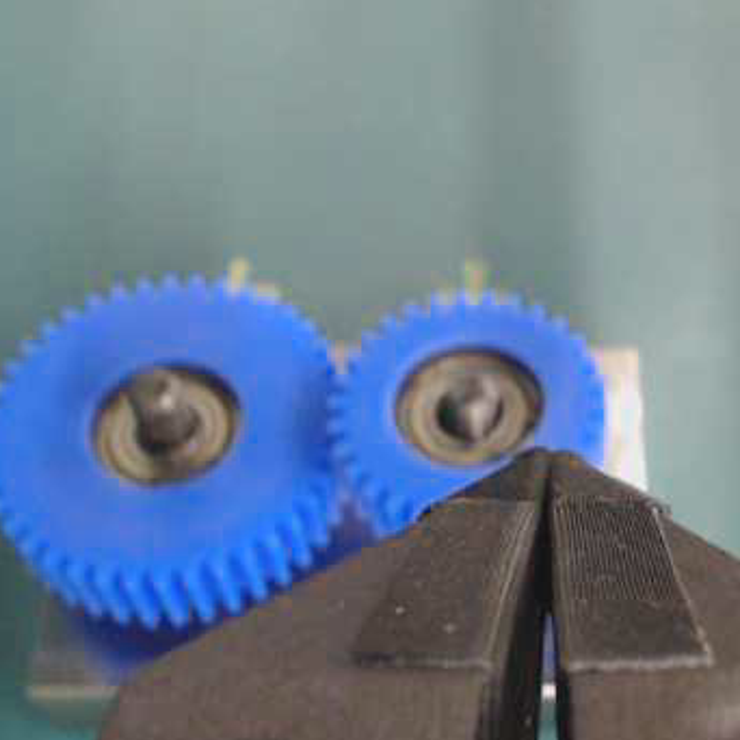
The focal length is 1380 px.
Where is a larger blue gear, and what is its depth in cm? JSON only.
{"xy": [202, 546], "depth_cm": 30.3}
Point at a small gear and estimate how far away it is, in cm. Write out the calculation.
Location: (466, 379)
Edge pixels: (332, 442), (590, 354)
Span in the image = √((590 - 332)² + (442 - 354)²) = 273 px
Physical span ≈ 6.3 cm
Depth = focal length · physical span / span in the image = 1380 · 6.3 / 273 = 31.8 cm
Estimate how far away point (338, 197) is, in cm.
44.3
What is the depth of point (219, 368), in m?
0.329
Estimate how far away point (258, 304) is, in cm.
33.7
